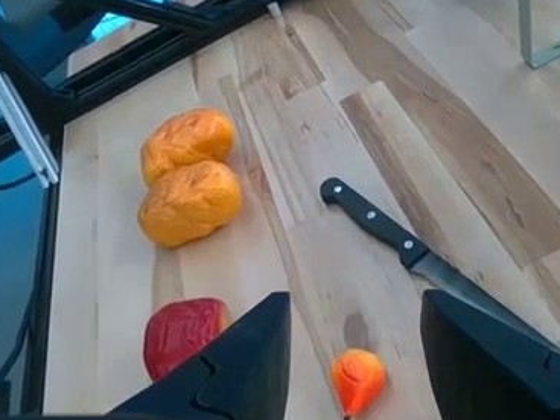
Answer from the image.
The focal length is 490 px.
sideways alignment to the knife (m; count right as positive): 0.059
estimated depth of the knife (m): 0.325
